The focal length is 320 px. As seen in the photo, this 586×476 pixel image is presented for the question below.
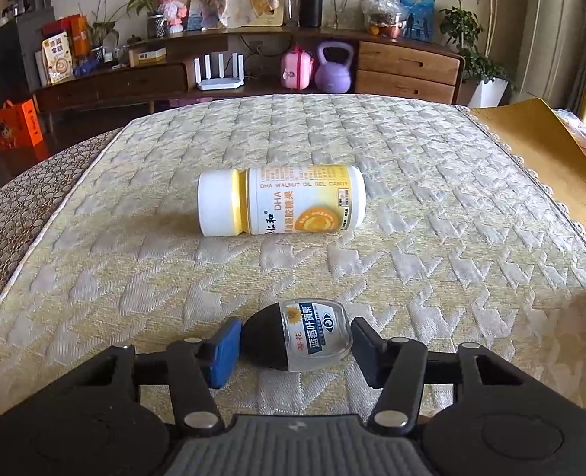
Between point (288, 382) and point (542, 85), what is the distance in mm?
1834

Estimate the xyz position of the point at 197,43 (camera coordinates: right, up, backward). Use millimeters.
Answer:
(-498, 1016, -1416)

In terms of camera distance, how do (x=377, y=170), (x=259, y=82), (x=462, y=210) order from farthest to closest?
(x=259, y=82)
(x=377, y=170)
(x=462, y=210)

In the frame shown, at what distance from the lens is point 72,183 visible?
287 mm

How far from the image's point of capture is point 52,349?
146 millimetres

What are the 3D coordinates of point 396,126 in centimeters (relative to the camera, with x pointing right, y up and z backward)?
(13.2, 14.4, -38.3)

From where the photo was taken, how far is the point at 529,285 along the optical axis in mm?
191

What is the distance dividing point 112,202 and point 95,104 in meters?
1.801

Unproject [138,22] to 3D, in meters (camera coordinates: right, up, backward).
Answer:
(-0.923, 1.290, -1.451)

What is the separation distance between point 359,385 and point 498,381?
3.42 inches

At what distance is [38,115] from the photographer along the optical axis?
4.983ft

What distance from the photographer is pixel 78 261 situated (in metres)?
0.200

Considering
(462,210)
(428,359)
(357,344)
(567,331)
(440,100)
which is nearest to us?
(428,359)

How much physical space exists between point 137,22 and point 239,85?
0.826m

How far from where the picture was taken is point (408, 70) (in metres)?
1.308

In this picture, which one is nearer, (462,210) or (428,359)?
(428,359)

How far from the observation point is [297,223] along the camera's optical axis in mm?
205

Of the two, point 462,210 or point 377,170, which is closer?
point 462,210

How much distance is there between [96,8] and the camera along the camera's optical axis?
1387 millimetres

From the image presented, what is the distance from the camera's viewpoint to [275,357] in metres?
0.136

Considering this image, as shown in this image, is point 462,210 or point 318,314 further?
point 462,210

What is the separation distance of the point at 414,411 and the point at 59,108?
7.460ft

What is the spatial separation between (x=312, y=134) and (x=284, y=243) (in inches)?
7.04
